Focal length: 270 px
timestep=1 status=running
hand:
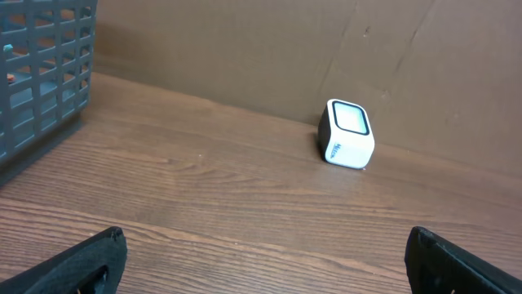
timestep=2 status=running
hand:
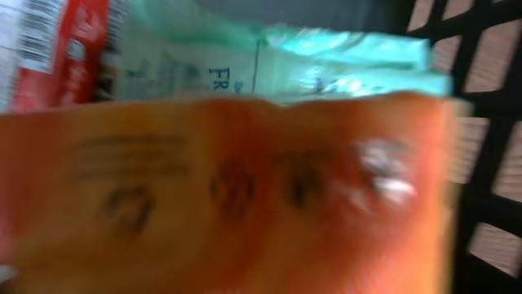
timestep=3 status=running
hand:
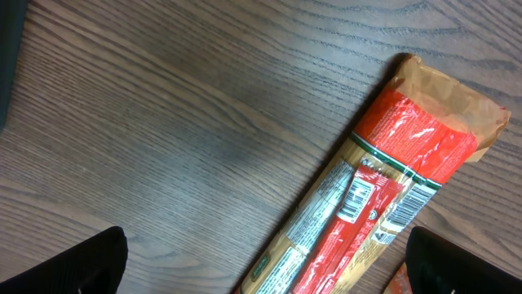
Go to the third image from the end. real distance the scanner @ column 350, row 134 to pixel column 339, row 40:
0.210 meters
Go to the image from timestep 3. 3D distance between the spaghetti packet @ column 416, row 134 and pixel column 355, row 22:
0.091 meters
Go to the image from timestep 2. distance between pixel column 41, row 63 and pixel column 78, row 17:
0.024 meters
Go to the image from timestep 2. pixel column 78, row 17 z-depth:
0.109 meters
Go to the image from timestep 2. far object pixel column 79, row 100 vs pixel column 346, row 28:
pixel column 346, row 28
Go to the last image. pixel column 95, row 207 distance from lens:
0.243 meters
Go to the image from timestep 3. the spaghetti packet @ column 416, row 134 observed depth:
0.181 meters
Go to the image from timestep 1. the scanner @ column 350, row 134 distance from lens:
0.485 meters
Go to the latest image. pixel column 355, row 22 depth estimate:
0.189 meters
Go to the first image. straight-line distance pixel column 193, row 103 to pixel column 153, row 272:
0.389 meters
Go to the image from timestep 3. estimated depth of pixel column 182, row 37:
0.193 meters
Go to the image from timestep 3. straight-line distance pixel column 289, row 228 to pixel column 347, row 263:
0.053 meters
